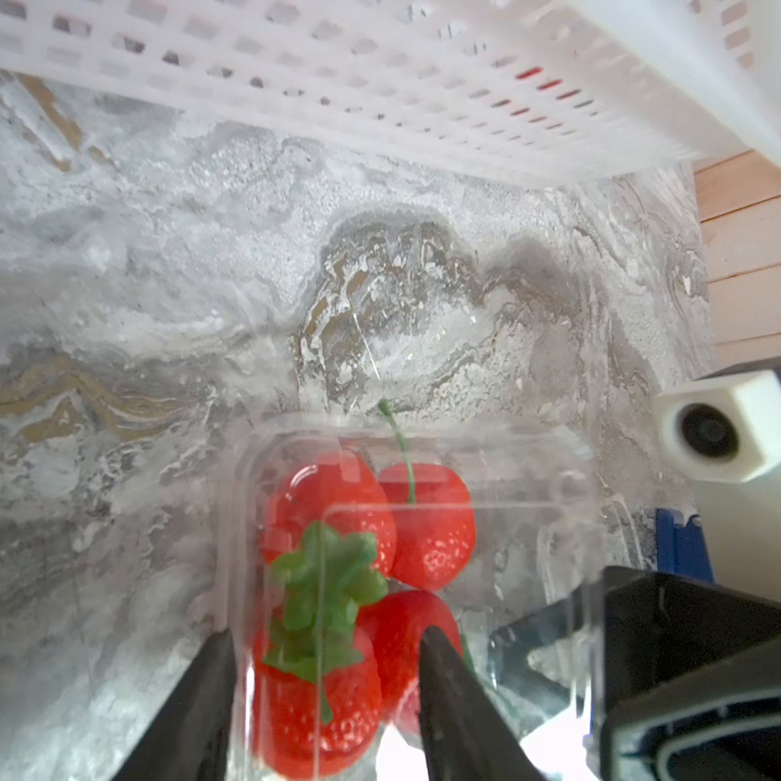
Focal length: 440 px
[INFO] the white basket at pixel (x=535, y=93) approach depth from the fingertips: 3.2 inches
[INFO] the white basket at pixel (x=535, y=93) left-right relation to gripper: right
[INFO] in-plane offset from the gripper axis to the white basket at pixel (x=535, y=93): right: 2.3 inches, then up: 4.1 inches
